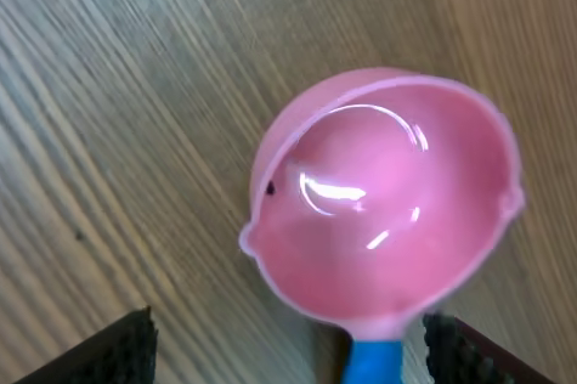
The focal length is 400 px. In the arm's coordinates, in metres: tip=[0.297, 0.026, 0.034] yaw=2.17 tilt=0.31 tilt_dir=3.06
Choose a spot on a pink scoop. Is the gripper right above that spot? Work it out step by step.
Pink scoop: at (384, 196)
Where the gripper would land: (286, 310)
Error right in the image ≈ 0.037 m
Error up in the image ≈ 0.026 m
Image right, in the arm's axes = (cos(yaw), sin(yaw)) = (cos(2.17), sin(2.17)) = (-0.564, 0.826)
Image up, in the arm's axes = (-sin(yaw), cos(yaw)) = (-0.826, -0.564)
Move = error right × image right + error up × image up = 0.037 × (-0.564, 0.826) + 0.026 × (-0.826, -0.564) = (-0.042, 0.016) m
New position = tip + move = (0.297, 0.026) + (-0.042, 0.016) = (0.255, 0.042) m
Distance to move = √((-0.042)² + 0.016²) = 0.045 m
Lined up (within 0.02 m)? 0.045 ≥ 0.02, so no
